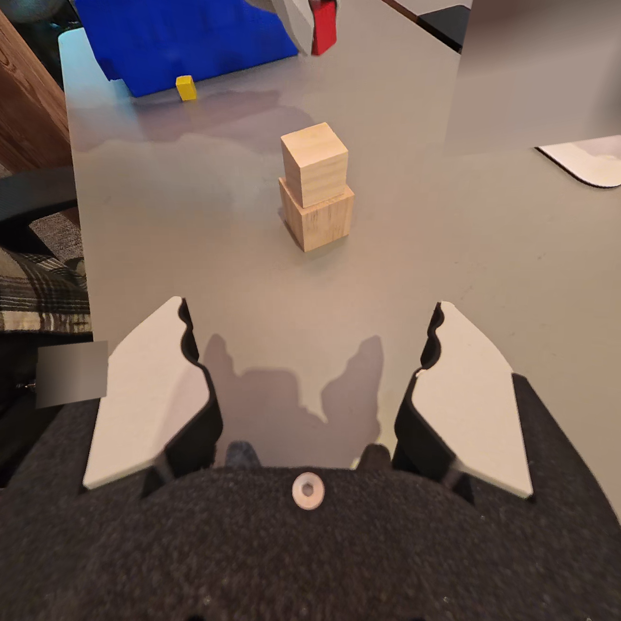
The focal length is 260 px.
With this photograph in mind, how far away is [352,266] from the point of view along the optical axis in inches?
9.96

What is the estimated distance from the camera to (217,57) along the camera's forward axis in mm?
381

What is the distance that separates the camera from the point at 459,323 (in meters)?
0.102

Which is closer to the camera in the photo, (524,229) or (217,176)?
(524,229)

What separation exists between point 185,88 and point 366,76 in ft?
0.859

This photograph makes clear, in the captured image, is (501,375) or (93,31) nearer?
(501,375)

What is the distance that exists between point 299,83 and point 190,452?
49.3cm

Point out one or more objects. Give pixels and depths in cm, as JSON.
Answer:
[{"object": "smaller cube", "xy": [316, 164], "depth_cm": 18.8}, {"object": "small yellow cube", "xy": [186, 88], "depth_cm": 36.4}, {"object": "blue bin", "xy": [174, 40], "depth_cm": 34.7}, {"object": "red cube", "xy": [324, 27], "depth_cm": 21.1}]

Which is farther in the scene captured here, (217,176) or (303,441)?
(217,176)

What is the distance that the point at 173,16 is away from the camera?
32.8 centimetres

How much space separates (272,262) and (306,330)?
8.0 cm

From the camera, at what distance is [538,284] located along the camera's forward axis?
238mm

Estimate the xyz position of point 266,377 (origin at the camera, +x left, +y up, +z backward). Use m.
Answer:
(0.035, -0.055, -0.212)

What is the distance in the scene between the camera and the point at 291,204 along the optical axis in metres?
0.232

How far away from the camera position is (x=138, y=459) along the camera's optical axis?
0.187ft

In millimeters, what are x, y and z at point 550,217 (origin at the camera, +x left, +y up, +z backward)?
(-247, 96, -269)

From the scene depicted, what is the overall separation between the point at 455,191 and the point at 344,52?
331 millimetres

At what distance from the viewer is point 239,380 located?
21.1cm
